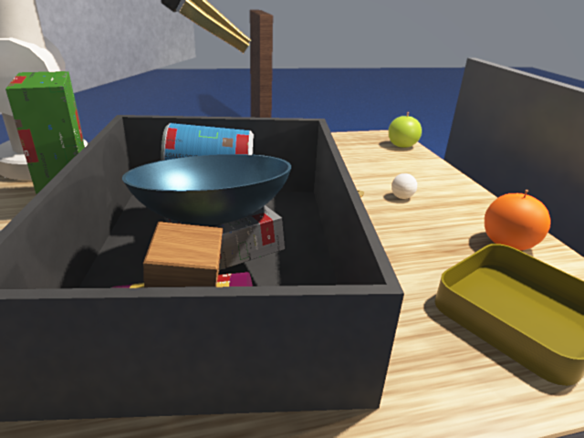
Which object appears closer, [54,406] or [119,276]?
[54,406]

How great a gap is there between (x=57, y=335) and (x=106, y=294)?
48 mm

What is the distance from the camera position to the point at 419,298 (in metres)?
0.467

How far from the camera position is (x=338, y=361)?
0.315 m

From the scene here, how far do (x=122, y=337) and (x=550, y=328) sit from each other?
40.4 centimetres

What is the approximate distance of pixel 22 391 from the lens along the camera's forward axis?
308 mm

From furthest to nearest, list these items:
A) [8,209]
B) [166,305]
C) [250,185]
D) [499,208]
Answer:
[8,209] > [499,208] > [250,185] > [166,305]

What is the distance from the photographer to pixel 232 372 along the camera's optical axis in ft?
1.027

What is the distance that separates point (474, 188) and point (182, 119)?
49.0 cm

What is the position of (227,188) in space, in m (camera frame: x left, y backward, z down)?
(0.055, -0.361, -0.026)

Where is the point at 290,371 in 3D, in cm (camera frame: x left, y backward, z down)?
(0.1, -31.7, 11.4)

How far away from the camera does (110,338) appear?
289 mm

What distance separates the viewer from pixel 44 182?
0.565 meters

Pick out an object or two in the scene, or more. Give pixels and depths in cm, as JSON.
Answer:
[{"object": "box", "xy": [46, 122], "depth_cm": 53.1}, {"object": "bowl", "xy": [208, 177], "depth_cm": 50.6}, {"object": "ball", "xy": [403, 186], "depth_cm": 65.5}, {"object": "block", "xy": [182, 256], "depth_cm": 31.3}]

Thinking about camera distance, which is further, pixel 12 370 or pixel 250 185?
pixel 250 185

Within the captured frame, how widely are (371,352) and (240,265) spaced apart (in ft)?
0.753

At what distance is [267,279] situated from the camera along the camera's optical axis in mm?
481

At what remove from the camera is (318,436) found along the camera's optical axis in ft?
1.058
